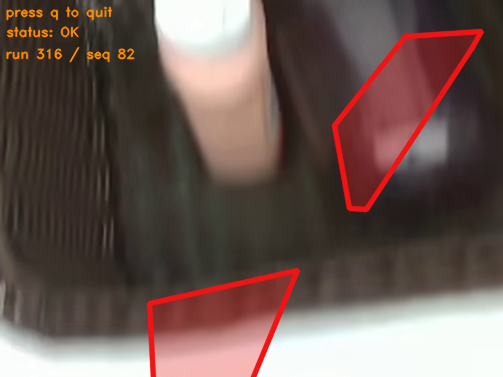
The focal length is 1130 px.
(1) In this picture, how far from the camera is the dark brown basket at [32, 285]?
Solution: approx. 33 centimeters
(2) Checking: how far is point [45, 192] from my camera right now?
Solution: approx. 38 centimeters
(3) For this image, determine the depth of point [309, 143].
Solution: approx. 42 centimeters
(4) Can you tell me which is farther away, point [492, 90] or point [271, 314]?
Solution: point [492, 90]
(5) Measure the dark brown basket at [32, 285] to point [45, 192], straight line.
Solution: approx. 5 centimeters
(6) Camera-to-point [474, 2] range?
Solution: approx. 44 centimeters
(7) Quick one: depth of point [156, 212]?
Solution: approx. 42 centimeters
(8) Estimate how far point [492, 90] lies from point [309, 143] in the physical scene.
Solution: approx. 7 centimeters
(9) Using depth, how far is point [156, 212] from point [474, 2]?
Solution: approx. 15 centimeters
